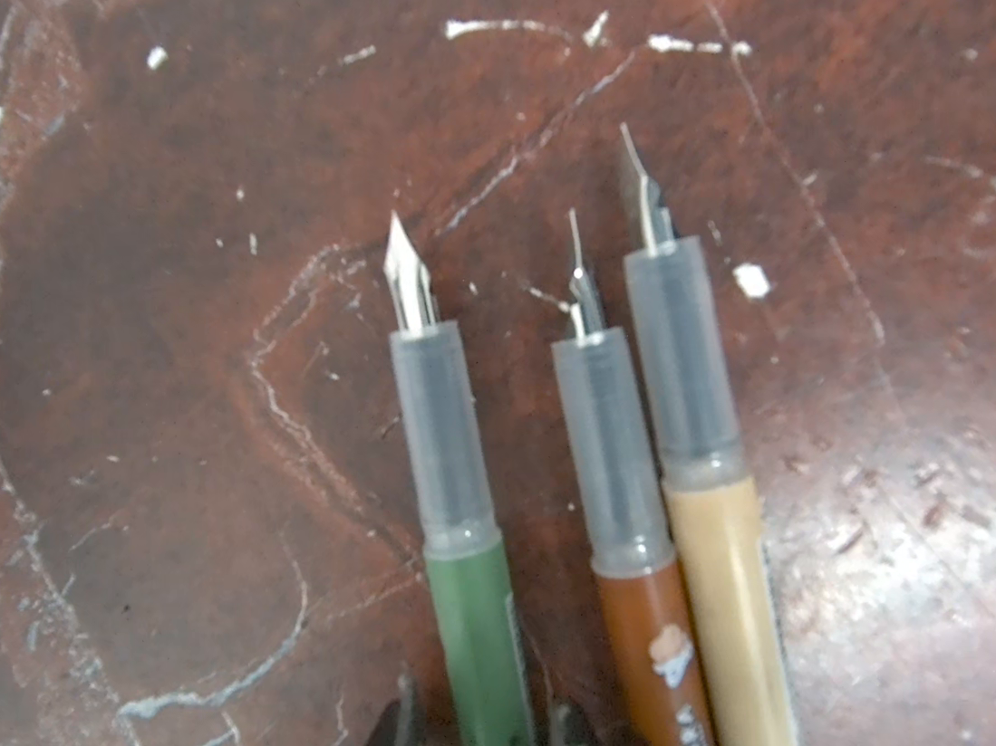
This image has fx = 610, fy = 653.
If an outpainting tool extended the scene outward past the tan pen at (711, 503), away from the green pen at (458, 515), which border would grow, left or right? -> right
If this photo were flipped top-to-bottom, would the brown pen at (639, 579) appear to the left or right of the green pen at (458, 515)? -> right
